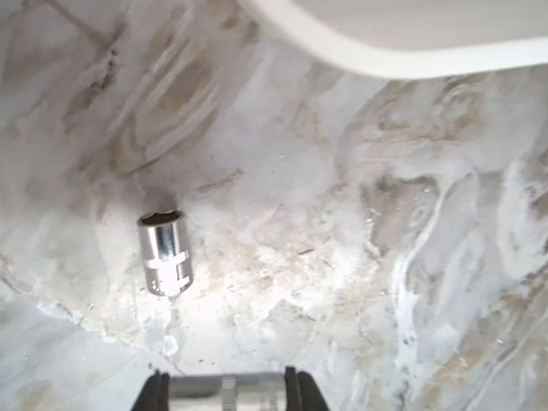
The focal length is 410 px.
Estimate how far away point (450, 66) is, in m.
0.09
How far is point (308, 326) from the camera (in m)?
0.17
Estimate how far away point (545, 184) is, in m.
0.17
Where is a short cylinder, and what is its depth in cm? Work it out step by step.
Location: (166, 259)
Edge pixels: (141, 258), (187, 251)
Apparent size = sqrt((187 - 141)^2 + (258 - 251)^2) = 47 px
Real size: about 1.7 cm
Distance from the camera = focal length * real size / apparent size = 410 * 1.7 / 47 = 14.8 cm
